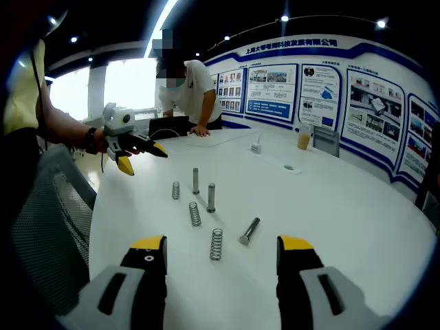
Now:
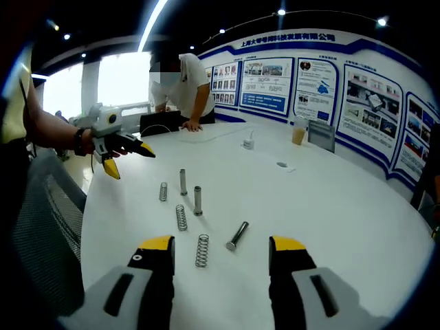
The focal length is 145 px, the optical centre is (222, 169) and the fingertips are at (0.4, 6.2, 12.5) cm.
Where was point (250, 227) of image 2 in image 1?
[261, 223]
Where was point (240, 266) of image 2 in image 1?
[251, 260]
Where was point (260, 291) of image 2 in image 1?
[268, 289]
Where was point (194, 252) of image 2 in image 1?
[209, 246]
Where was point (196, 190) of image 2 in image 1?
[210, 187]
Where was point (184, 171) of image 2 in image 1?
[197, 170]
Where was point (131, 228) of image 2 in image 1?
[142, 225]
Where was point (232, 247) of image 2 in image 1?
[245, 240]
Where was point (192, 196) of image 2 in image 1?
[206, 193]
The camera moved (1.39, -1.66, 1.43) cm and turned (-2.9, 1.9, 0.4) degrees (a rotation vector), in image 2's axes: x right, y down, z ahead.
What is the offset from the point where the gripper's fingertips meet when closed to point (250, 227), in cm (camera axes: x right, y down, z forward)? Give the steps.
Same point in image 1: (261, 223)
Lens distortion: small
Corrected for the turn = (261, 223) rotated by (2.9, -1.9, -0.4) degrees = (256, 214)
Shift in y = 214 - 227 = -13 px
Pixels from centre = 214 - 169 = 45 px
Depth = (focal length × move down - pixels from centre × move ahead) / shift = (145 × (-1.66) - 45 × 1.43) / (-13) = (-240.7 - 64.35) / (-13) = -305.05 / (-13) = 23.5 cm
Right of the camera ≈ 4.8 cm
Down from the camera ≈ 10.2 cm
From the fingertips = (right, down, depth) - fingertips = (4.8, 10.2, 23.5) - (0.4, 6.2, 12.5) = (4.4, 4.0, 11.0) cm
Between the fingers? no
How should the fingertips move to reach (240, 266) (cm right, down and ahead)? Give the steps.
Same point in image 1: (251, 260)
Lens distortion: too large to triangulate
Depth ≈ 17.0 cm
Right of the camera ≈ 2.5 cm
Down from the camera ≈ 13.7 cm
From the fingertips = (right, down, depth) - fingertips = (2.5, 13.7, 17.0) - (0.4, 6.2, 12.5) = (2.1, 7.5, 4.5) cm
Between the fingers? no
